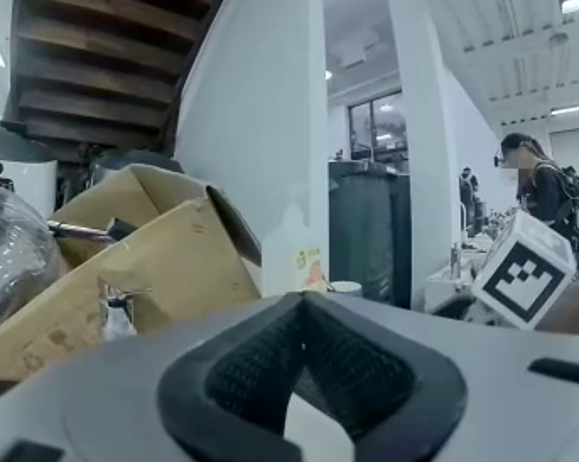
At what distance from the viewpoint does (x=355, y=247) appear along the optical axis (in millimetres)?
1130

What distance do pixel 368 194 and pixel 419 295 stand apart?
0.730 meters

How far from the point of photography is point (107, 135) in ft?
5.965

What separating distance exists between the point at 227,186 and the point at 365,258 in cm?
78.4

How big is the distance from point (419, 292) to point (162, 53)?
232.2 cm

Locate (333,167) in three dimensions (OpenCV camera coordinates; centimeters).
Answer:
(19.1, -26.9, 106.5)

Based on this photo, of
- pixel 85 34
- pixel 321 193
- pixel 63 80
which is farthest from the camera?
pixel 63 80

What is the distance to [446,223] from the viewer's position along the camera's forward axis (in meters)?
1.278

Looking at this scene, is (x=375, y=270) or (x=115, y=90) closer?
(x=375, y=270)

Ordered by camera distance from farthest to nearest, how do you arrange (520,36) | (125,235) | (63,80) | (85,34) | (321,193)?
1. (520,36)
2. (63,80)
3. (85,34)
4. (321,193)
5. (125,235)

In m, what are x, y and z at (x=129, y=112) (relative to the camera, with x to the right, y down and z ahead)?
(-1.323, -0.894, 1.706)

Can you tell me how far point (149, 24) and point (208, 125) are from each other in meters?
0.779

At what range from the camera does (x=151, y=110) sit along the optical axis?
180.9 cm

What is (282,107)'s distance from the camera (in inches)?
36.92

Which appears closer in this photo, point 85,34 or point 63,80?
point 85,34

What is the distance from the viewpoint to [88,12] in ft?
3.010

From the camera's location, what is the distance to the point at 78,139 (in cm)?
167.8

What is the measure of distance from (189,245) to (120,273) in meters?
0.105

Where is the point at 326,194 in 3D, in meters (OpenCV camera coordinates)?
(0.135, -0.128, 0.909)

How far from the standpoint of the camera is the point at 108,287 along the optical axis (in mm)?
284

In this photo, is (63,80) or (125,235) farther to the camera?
(63,80)

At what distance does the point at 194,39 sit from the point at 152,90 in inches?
21.26

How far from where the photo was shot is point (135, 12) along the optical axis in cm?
104.4
